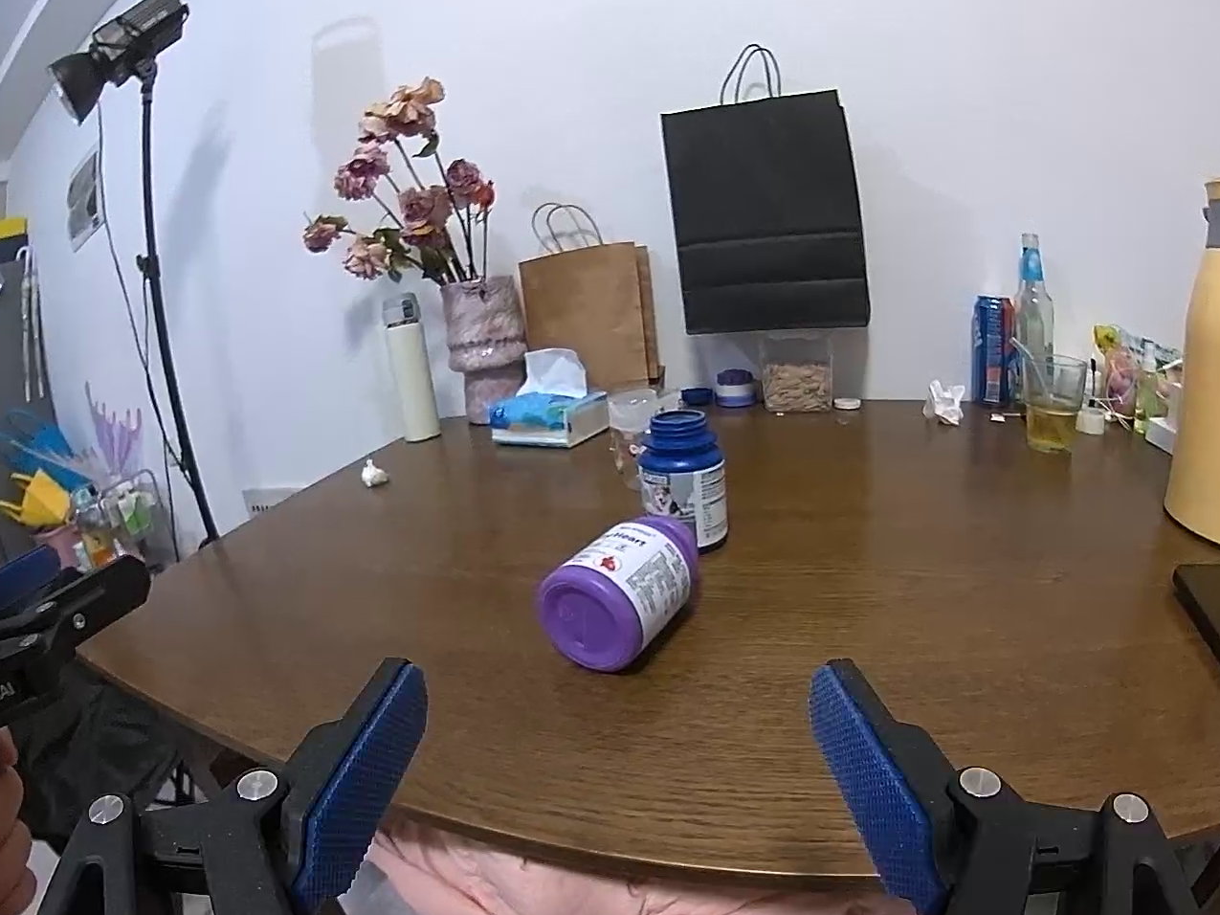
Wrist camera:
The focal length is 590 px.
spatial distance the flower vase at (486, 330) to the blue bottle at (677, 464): 58.2 cm
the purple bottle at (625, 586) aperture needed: 6.0 cm
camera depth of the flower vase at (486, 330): 87.5 cm
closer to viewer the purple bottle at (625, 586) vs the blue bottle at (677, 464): The purple bottle
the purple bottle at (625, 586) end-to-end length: 10.1 cm
